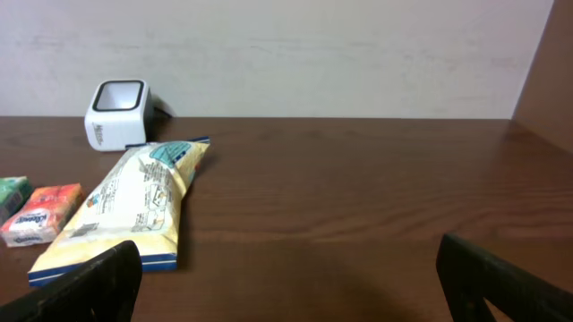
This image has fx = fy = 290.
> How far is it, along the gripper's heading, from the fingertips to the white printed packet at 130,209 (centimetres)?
Roughly 18.1 centimeters.
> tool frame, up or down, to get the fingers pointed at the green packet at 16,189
Down.
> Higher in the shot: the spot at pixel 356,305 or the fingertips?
The fingertips.
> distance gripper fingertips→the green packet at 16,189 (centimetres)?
40.6 centimeters.
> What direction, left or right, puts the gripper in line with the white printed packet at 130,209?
left
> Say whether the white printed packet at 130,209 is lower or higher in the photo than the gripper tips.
Higher.
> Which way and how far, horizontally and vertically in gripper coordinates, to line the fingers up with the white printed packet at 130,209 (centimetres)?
Left: 16.2 centimeters, down: 10.2 centimeters.
